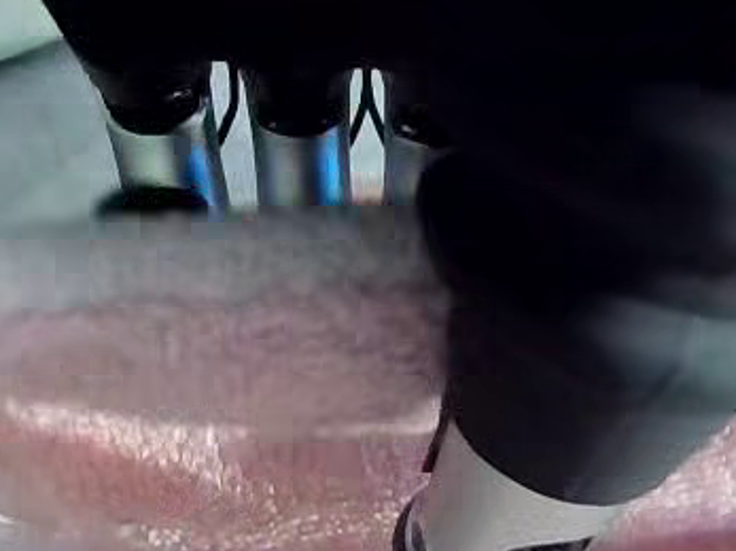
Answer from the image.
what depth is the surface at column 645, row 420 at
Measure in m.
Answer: The depth is 0.059 meters.
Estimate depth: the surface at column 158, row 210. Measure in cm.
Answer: Roughly 13.1 centimeters from the viewpoint.
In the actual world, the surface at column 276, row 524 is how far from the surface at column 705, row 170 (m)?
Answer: Approximately 0.116 meters.
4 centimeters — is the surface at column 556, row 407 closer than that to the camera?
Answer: No.
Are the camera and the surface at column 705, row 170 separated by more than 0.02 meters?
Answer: Yes.
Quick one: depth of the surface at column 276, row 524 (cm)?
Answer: Somewhere near 13.5 centimeters.
